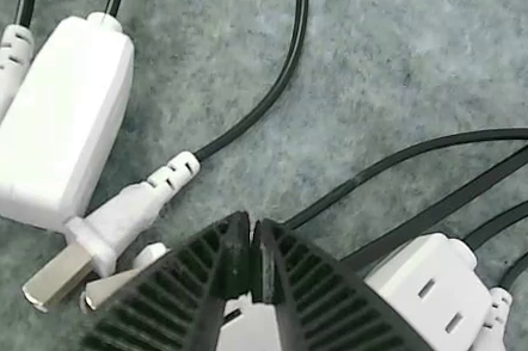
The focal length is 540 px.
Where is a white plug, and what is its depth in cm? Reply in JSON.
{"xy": [40, 170], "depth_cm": 12.1}
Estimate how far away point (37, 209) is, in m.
0.122
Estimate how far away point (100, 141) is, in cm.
13.0
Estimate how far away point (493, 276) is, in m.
0.176
